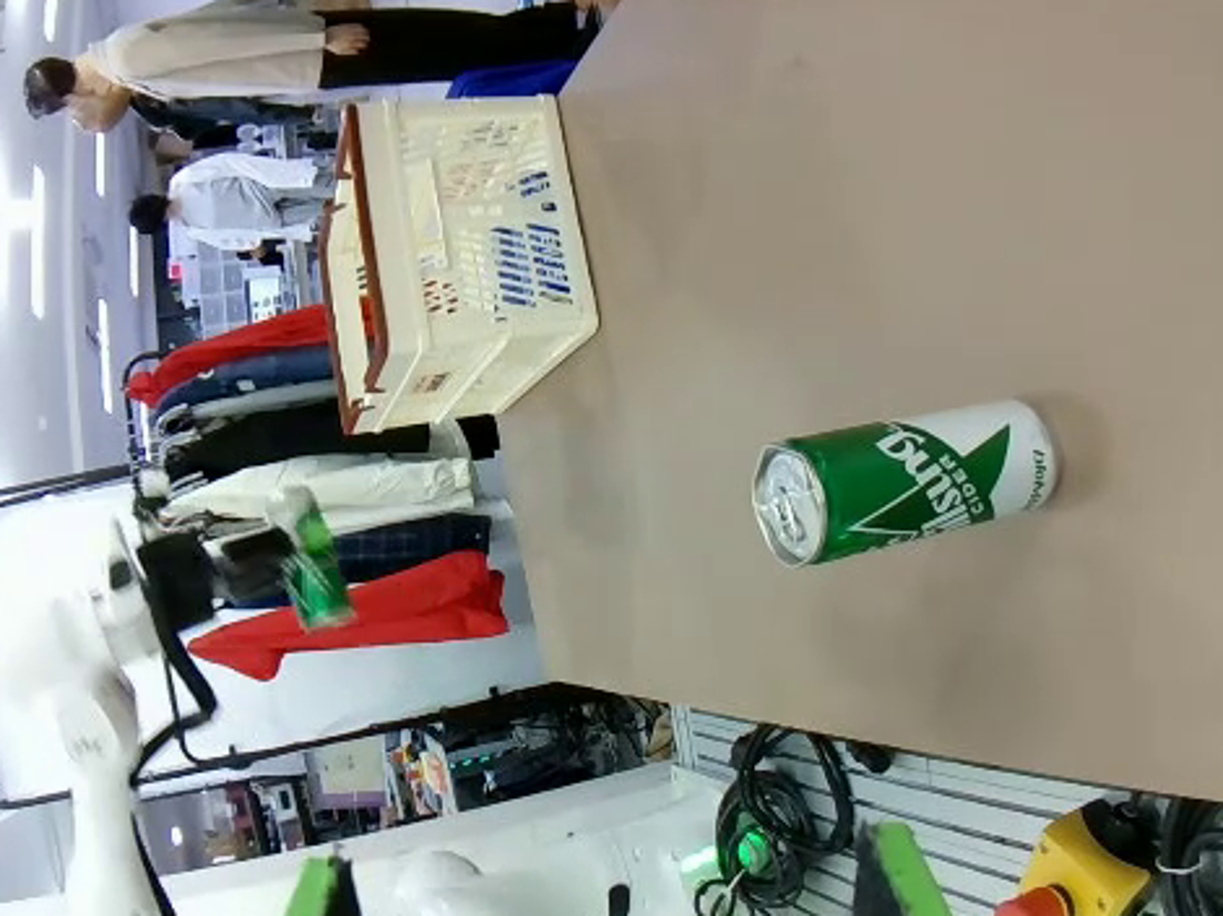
1. If the camera pans right, will the red button at pixel 1042,904 drift toward the middle of the frame?
yes
2. Of the two sideways gaps around the red button at pixel 1042,904, is the gap to the left border the larger one?
yes
